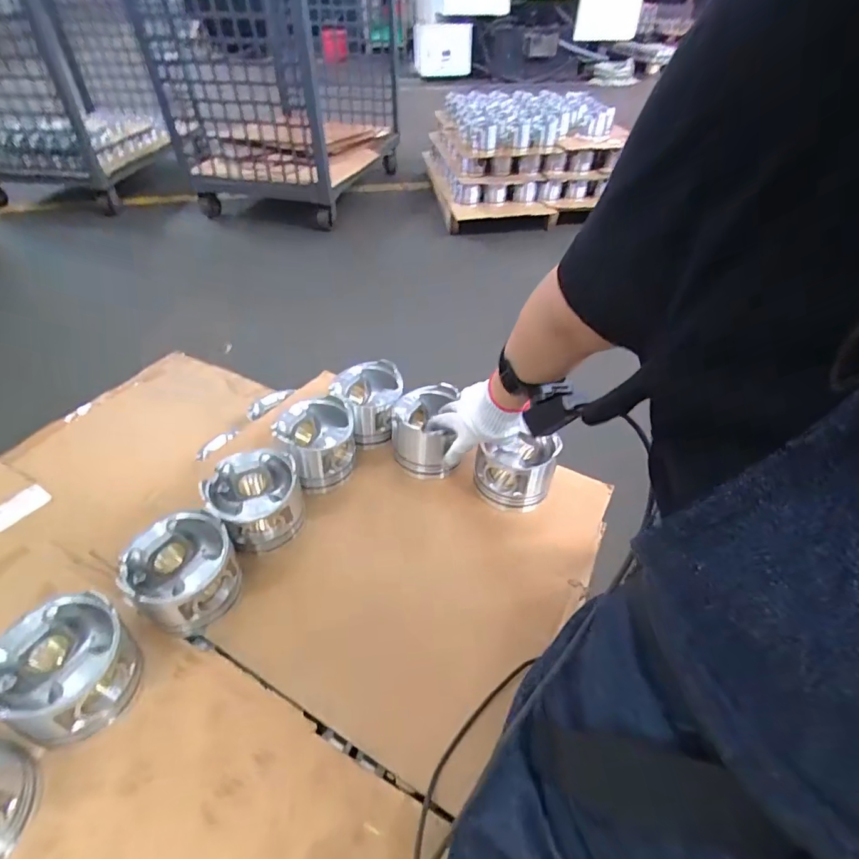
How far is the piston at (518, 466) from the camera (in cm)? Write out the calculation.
Endpoints: (474, 470), (555, 470)
True size ≈ 11.4 cm
Apparent size = 555 - 474 = 81 px
Focal length ≈ 490 px
Depth = focal length * true size / apparent size = 490 * 11.4 / 81 = 69.0 cm
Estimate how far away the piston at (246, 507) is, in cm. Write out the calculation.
Endpoints: (254, 450), (254, 553)
True size ≈ 13.4 cm
Apparent size = 553 - 450 = 103 px
Depth = focal length * true size / apparent size = 490 * 13.4 / 103 = 63.7 cm
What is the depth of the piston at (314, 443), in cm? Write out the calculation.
Endpoints: (314, 397), (314, 491)
True size ≈ 14.1 cm
Apparent size = 491 - 397 = 94 px
Depth = focal length * true size / apparent size = 490 * 14.1 / 94 = 73.5 cm
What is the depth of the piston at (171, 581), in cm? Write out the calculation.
Endpoints: (133, 606), (226, 528)
True size ≈ 14.0 cm
Apparent size = sqrt((226 - 133)^2 + (606 - 528)^2) = 121 px
Depth = focal length * true size / apparent size = 490 * 14.0 / 121 = 56.7 cm
